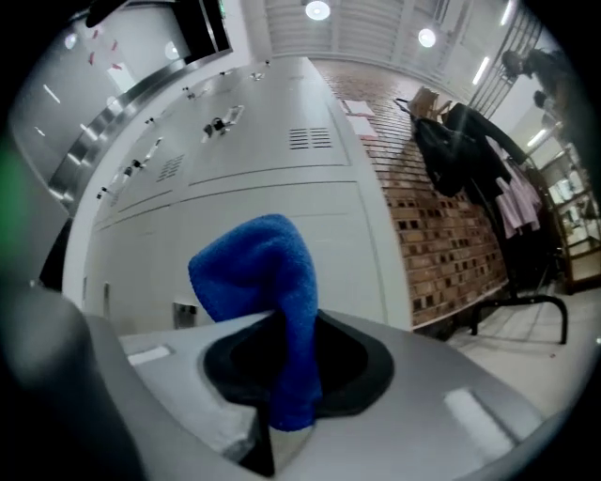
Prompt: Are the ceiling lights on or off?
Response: The ceiling lights are on.

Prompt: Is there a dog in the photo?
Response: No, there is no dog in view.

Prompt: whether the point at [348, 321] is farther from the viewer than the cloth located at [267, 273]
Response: nope

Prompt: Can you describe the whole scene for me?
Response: A blue cloth sits at the gripper in the foreground, in front of a large pale cabinet with vents and handles. To the right there is a brick wall with dark and pink clothes hanging beside it, and shelves stand further back. Lights are on in the ceiling above.

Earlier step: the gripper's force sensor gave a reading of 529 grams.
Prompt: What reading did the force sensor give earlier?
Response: 529 grams

